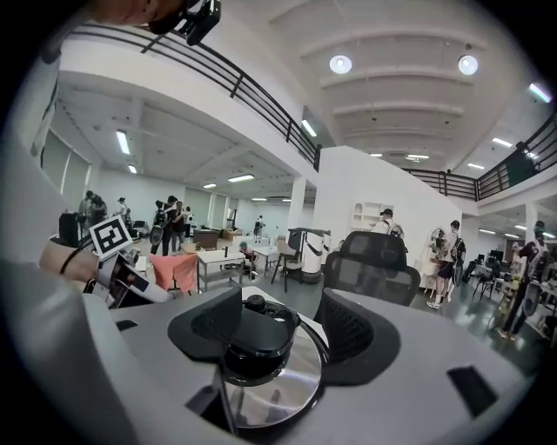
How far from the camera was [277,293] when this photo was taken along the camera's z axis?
1.996 metres

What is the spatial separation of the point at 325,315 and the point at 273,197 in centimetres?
675.5

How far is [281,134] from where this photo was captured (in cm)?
272.3

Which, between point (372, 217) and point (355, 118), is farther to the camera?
point (355, 118)

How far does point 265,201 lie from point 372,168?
212.54 inches

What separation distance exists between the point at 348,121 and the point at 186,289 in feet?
24.909

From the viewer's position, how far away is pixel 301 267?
2.196 m

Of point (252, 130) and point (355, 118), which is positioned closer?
point (252, 130)

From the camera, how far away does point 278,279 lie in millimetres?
2487

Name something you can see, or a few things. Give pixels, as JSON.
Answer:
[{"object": "lid handle", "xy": [253, 335]}]

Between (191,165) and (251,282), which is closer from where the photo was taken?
(251,282)

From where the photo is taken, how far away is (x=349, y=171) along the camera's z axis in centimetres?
333.6

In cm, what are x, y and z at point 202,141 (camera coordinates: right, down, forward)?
(-173.2, -182.2, 231.3)

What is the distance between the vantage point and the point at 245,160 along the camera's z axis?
10.733 feet

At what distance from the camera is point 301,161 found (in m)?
3.141

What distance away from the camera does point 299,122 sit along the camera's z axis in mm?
3382

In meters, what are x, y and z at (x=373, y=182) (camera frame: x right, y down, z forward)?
(2.356, -1.114, 2.918)

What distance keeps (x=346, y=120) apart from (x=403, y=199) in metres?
4.423
